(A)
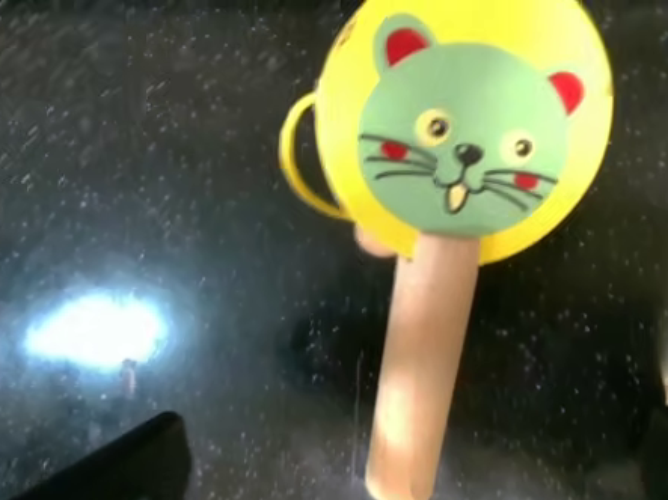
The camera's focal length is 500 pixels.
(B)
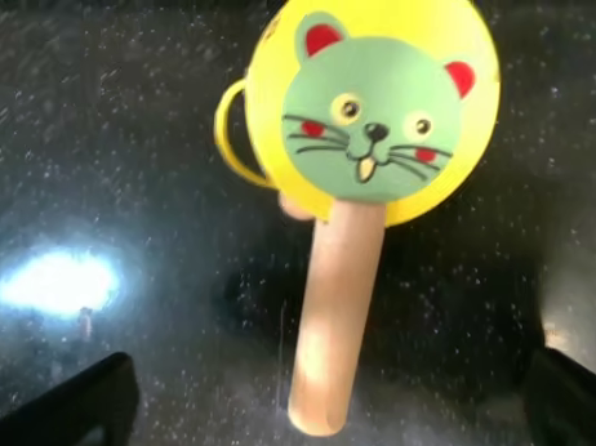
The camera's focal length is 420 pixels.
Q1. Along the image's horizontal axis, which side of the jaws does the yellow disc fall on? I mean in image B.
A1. right

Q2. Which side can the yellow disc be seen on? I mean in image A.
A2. right

